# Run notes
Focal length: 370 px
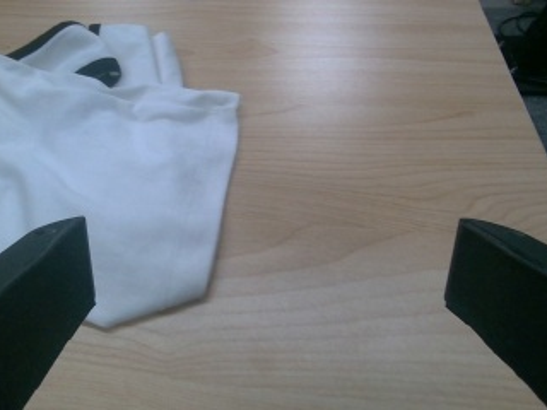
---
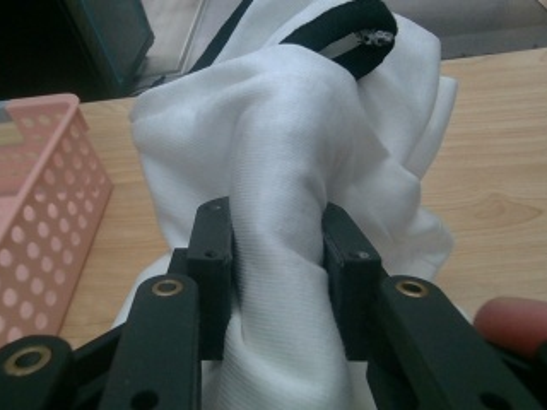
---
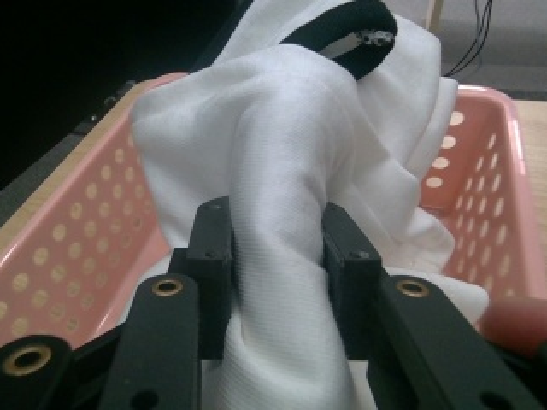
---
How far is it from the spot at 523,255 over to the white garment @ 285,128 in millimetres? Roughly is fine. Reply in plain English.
Roughly 105 mm.
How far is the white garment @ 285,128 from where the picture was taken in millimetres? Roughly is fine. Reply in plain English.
It's about 82 mm away.
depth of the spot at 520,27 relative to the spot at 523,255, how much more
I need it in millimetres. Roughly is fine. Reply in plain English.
Looks like 1290 mm.
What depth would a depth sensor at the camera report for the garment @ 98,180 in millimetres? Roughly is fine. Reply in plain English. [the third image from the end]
I'd estimate 201 mm.
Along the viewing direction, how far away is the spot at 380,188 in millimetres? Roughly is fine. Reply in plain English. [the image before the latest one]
Its depth is about 104 mm.
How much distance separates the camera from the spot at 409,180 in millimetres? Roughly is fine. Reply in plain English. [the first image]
It's roughly 226 mm from the lens.
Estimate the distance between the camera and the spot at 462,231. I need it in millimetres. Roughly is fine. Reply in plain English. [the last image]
Its depth is about 212 mm.
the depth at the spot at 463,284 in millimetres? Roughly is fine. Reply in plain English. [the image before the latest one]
Somewhere near 221 mm.
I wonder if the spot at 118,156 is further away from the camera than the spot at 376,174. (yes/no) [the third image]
yes
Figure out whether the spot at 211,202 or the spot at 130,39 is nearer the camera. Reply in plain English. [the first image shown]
Going with the spot at 211,202.
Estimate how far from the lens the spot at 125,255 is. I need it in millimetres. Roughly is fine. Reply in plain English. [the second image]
259 mm.
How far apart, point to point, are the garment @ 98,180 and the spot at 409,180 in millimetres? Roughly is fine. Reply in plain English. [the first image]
Estimated: 179 mm.
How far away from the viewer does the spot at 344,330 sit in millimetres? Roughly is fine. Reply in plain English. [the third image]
Approximately 76 mm.
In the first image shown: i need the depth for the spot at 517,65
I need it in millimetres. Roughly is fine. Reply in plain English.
Its depth is about 1310 mm.
